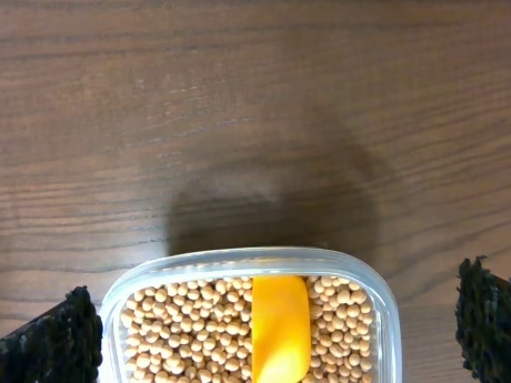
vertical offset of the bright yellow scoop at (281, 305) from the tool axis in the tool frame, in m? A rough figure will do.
Down by 0.07 m
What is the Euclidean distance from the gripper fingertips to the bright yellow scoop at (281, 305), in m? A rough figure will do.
Around 0.10 m
